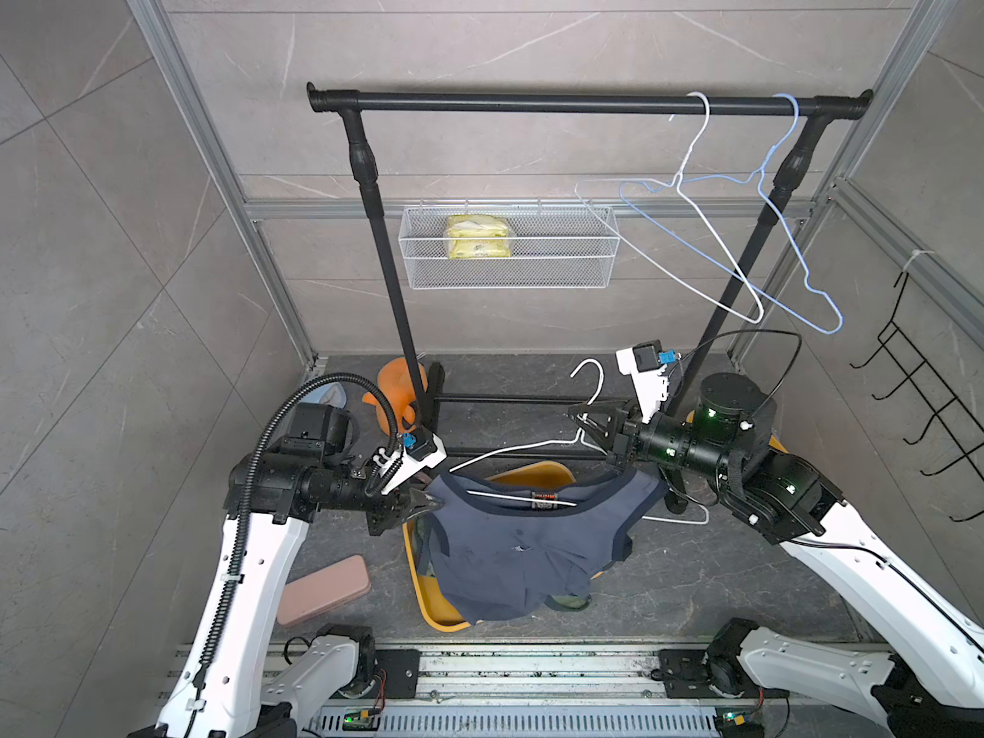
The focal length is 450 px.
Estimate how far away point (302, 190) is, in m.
0.926
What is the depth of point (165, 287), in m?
0.748
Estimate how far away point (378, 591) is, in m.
0.842
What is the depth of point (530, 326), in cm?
119.2
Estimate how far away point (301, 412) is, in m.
0.518
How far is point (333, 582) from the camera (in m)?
0.845
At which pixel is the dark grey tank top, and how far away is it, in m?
(492, 550), 0.750 m
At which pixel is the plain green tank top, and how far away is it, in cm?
(571, 601), 76.5 cm
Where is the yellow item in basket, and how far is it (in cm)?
(470, 237), 88.7 cm
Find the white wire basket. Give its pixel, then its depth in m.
(466, 246), 0.879 m
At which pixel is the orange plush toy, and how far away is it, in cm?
(394, 375), 107.4 cm
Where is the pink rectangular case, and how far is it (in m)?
(302, 596), 0.839 m
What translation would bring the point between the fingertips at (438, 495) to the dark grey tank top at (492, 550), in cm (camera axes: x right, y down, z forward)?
7.6, 11.6, 10.0
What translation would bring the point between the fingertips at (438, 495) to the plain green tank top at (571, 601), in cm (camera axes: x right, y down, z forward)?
21.0, 20.7, 11.6
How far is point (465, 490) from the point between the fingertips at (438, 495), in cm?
4.0
